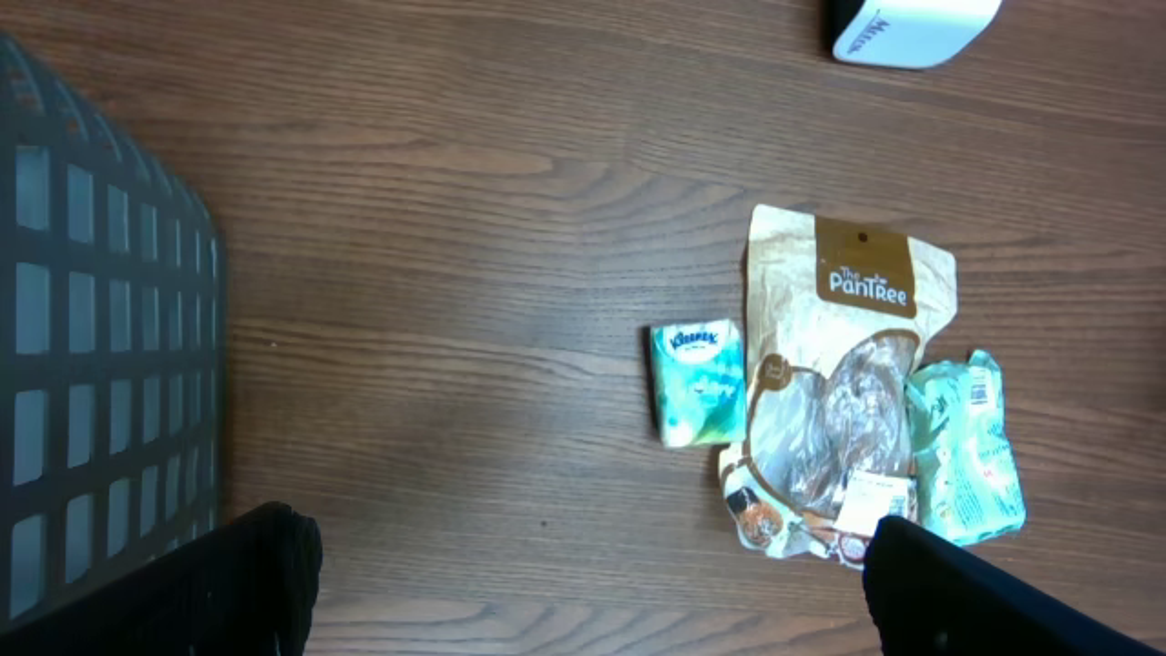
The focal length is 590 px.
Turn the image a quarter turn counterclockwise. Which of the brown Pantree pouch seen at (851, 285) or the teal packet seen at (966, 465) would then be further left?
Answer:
the brown Pantree pouch
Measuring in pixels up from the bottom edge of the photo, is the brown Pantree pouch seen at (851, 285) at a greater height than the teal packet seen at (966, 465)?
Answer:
yes
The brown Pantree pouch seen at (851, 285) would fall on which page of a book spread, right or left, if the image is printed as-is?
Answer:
right
